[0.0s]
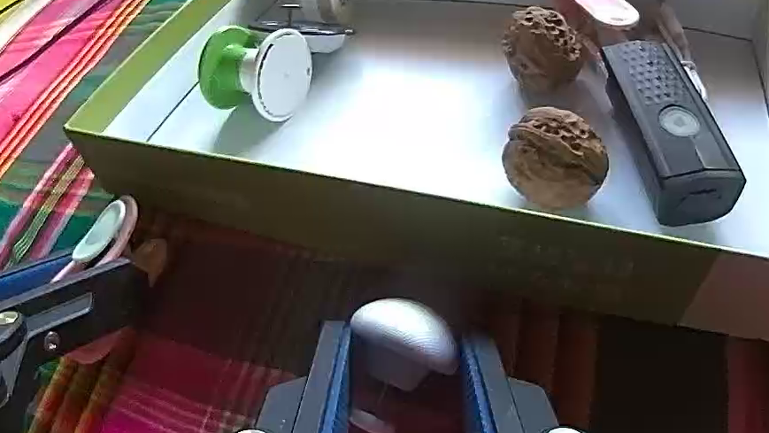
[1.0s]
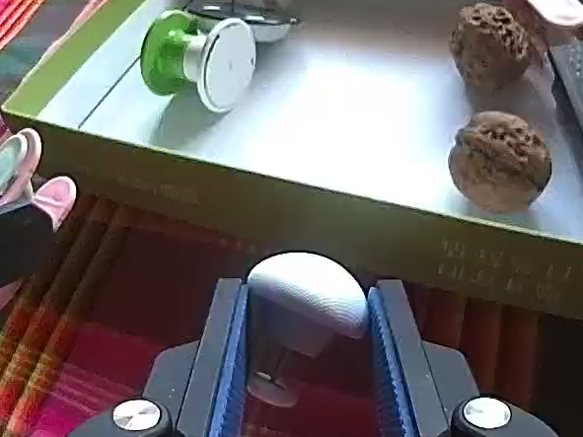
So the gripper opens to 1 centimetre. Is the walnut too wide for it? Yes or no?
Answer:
Yes
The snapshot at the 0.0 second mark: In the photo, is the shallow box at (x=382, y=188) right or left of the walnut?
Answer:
Left
